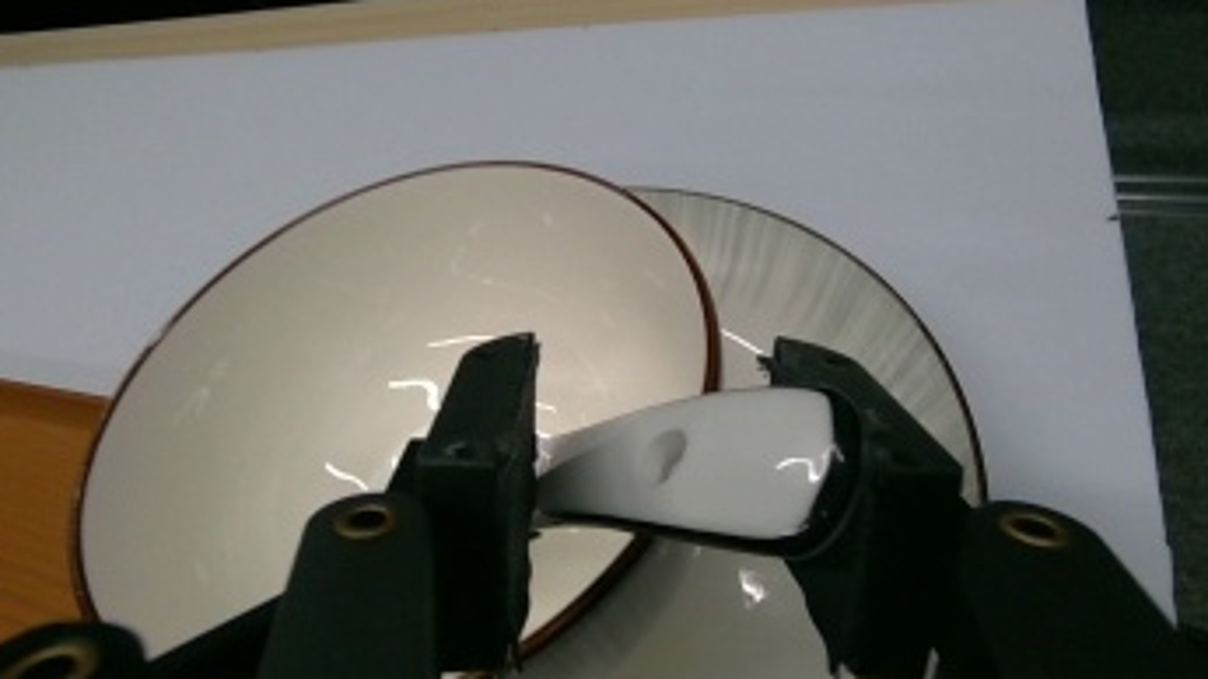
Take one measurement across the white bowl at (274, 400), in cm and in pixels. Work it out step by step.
Physical size ≈ 11.4 cm
Opposite edges: (80, 508), (663, 226)
Size in pixels = √((663 - 80)² + (508 - 226)²) = 648 px
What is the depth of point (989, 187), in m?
0.23
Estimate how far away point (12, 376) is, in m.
0.28
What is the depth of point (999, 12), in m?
0.29
